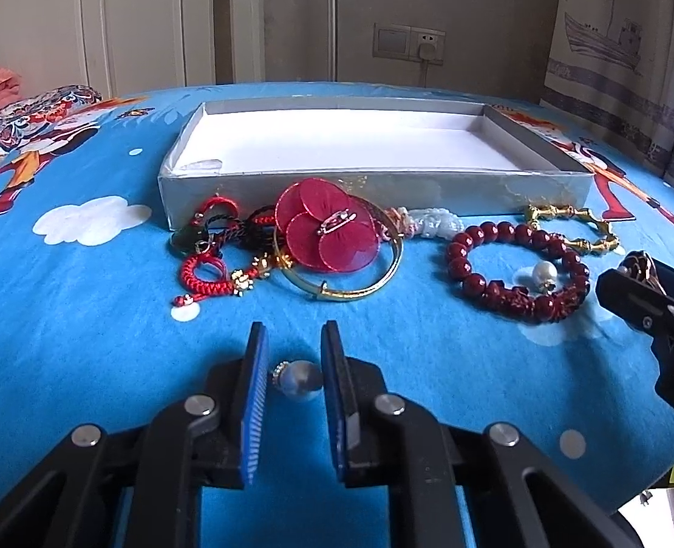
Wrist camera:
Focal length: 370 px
**Does the round pearl earring at x=300, y=379 lie beyond 8 cm of the camera? Reply YES or NO.**
YES

**Tell me the distance from the viewpoint to point x=15, y=23.**
Approx. 62.7 cm

**What is the distance between the camera and point x=327, y=232?**
Approx. 16.3 cm

**Hey, which is nearer the camera, point x=377, y=361 or point x=233, y=176?**
Point x=377, y=361

